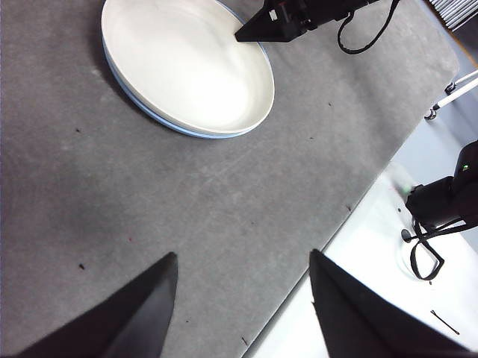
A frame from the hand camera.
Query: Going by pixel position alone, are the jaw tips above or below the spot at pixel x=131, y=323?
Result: In the photo, the jaw tips are above the spot at pixel x=131, y=323.
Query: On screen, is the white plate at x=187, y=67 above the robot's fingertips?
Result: Yes.
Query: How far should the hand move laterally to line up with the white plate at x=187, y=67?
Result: It comes to 6.7 cm left.
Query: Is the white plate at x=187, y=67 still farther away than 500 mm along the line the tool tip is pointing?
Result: No
